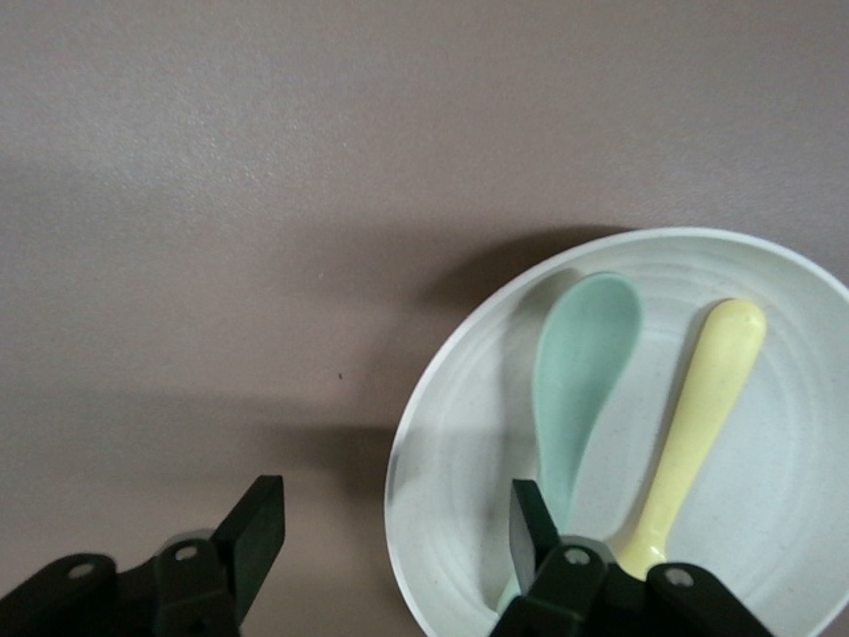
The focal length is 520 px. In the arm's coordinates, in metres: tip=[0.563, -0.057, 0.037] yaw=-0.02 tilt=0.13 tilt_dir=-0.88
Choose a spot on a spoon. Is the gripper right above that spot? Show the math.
Spoon: pixel (583, 370)
Where the gripper would land: (394, 480)
Error right in the picture ~ 0.072 m
Error up in the picture ~ 0.036 m
Picture right, in the arm's axes = (cos(yaw), sin(yaw)) = (cos(-0.02), sin(-0.02)) = (1.000, -0.020)
Picture up, in the arm's axes = (-sin(yaw), cos(yaw)) = (0.020, 1.000)
Move = error right * picture right + error up * picture up = 0.072 * (1.000, -0.020) + 0.036 * (0.020, 1.000) = (0.073, 0.035) m
Goal = tip + move = (0.563, -0.057) + (0.073, 0.035) = (0.636, -0.022) m
Distance to move = sqrt(0.073**2 + 0.035**2) = 0.081 m
Lined up (within 0.02 m)? 0.081 >= 0.02, so no
